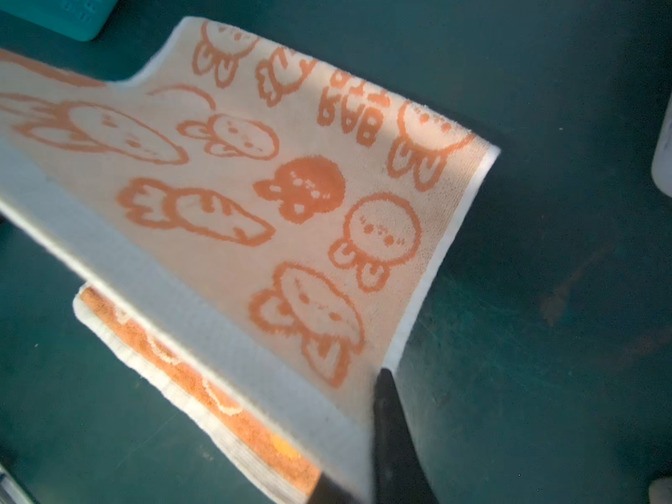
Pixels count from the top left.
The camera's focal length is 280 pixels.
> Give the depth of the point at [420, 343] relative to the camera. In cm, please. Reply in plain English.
The point at [420, 343] lies at roughly 18.3 centimetres from the camera.
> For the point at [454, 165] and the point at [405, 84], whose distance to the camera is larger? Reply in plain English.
In terms of distance to the camera, between the point at [454, 165] and the point at [405, 84] the larger belongs to the point at [405, 84].
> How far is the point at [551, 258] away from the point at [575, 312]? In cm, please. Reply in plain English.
In the real scene, the point at [551, 258] and the point at [575, 312] are separated by 3.2 centimetres, point to point.
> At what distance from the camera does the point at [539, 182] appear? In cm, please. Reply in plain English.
Seen from the camera, the point at [539, 182] lies at a depth of 16.3 centimetres.
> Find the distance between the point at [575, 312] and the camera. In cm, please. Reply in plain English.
The point at [575, 312] is at a depth of 15.7 centimetres.
